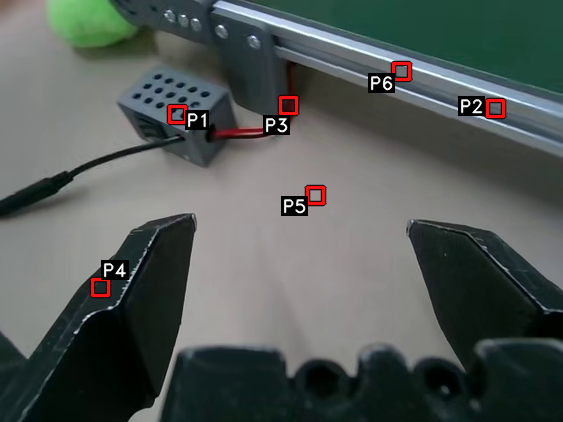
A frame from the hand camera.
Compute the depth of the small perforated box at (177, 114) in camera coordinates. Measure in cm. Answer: 20.4 cm
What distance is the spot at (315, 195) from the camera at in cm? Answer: 20.2 cm
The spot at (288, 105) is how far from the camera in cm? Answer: 23.7 cm
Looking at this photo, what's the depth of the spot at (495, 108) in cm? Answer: 15.0 cm
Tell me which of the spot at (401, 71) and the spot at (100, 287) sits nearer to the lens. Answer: the spot at (100, 287)
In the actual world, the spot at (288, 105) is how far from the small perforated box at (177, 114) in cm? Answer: 7.6 cm
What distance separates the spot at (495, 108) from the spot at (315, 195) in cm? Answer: 9.6 cm
